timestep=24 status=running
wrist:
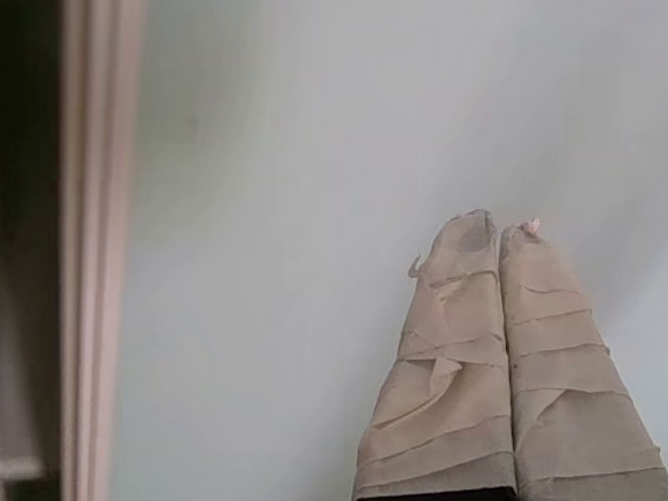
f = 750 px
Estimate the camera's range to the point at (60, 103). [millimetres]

230 millimeters

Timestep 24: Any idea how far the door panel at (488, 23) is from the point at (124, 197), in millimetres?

135 millimeters

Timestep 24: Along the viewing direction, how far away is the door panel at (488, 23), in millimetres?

252 millimeters

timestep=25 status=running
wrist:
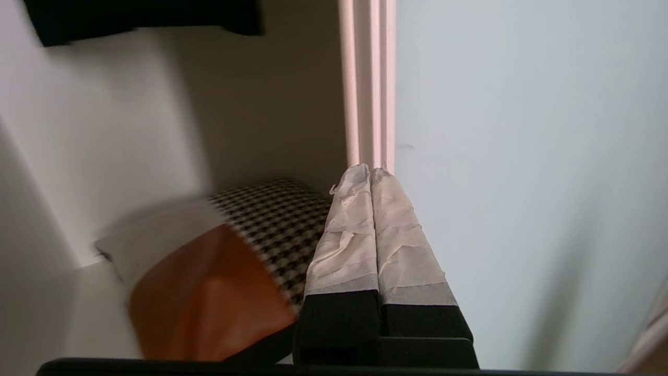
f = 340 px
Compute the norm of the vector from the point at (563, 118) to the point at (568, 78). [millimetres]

38 millimeters

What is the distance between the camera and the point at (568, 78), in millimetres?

304 millimeters

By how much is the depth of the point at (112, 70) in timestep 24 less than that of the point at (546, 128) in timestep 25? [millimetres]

90 millimeters

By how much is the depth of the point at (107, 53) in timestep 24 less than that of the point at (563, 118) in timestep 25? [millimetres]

96 millimeters

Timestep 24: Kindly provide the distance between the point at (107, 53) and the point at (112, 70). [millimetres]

5 millimeters

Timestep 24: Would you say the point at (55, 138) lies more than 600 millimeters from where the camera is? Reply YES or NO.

NO

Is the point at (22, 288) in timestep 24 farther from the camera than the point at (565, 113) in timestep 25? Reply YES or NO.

NO

